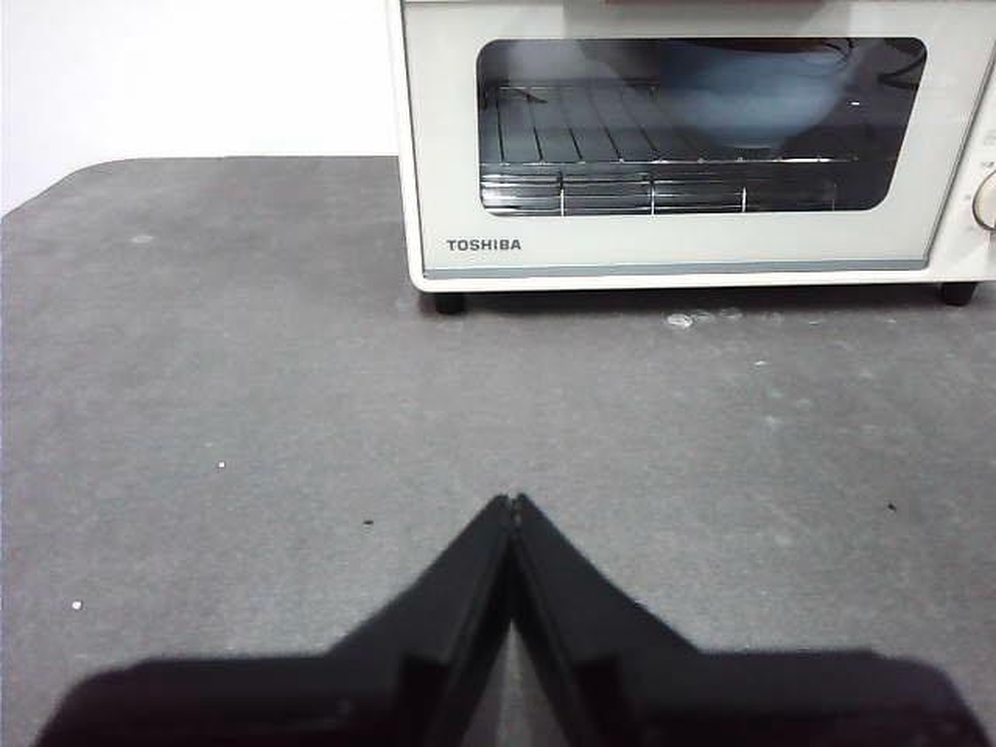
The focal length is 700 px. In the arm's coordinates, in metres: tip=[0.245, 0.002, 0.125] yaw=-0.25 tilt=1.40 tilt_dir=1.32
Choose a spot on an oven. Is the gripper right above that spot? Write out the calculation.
Oven: pixel (758, 133)
Where the gripper would land: below the picture
Offset right in the picture ≈ 0.128 m
Offset up in the picture ≈ 0.292 m
Picture right, in the arm's axes = (cos(yaw), sin(yaw)) = (cos(-0.25), sin(-0.25)) = (0.969, -0.247)
Picture up, in the arm's axes = (-sin(yaw), cos(yaw)) = (0.247, 0.969)
Move = offset right * picture right + offset up * picture up = 0.128 * (0.969, -0.247) + 0.292 * (0.247, 0.969) = (0.196, 0.251) m
Goal = tip + move = (0.245, 0.002) + (0.196, 0.251) = (0.441, 0.253) m
Length of the move = sqrt(0.196^2 + 0.251^2) = 0.318 m
Lined up (within 0.02 m)? 0.318 >= 0.02, so no
